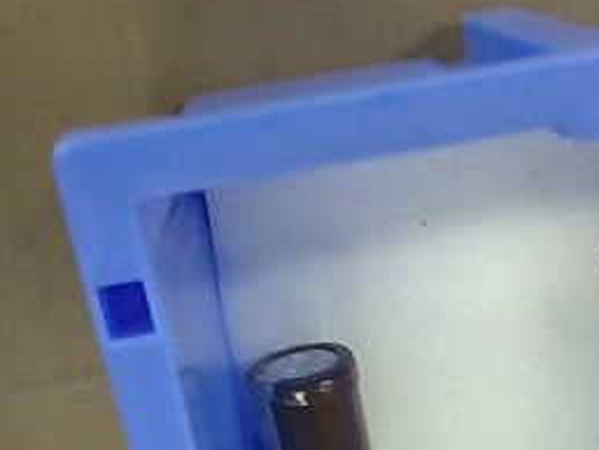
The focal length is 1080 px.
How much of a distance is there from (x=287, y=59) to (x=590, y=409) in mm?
140

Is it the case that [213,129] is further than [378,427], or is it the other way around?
[378,427]

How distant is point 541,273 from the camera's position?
1.033 ft

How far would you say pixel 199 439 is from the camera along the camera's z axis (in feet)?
0.663

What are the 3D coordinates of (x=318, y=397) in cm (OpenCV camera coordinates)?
(0.5, 4.5, 27.7)

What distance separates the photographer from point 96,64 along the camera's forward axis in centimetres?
30.7

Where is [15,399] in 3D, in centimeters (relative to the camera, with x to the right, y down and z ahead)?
(-8.5, 5.3, 32.7)

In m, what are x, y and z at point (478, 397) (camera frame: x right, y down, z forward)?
(0.055, 0.052, 0.323)

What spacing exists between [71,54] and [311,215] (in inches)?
3.06

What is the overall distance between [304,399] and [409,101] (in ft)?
0.391

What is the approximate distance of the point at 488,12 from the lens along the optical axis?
0.300 m

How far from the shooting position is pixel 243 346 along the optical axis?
0.313 m

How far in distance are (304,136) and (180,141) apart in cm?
2.0

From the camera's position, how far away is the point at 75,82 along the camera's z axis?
0.307m

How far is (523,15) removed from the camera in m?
0.296

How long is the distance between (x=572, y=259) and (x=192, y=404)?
0.495 ft

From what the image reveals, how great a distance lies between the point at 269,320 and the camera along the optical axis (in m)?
0.312

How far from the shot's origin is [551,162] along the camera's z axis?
30.7 cm

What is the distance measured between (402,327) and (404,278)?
1.5cm

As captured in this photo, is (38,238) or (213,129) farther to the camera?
(38,238)
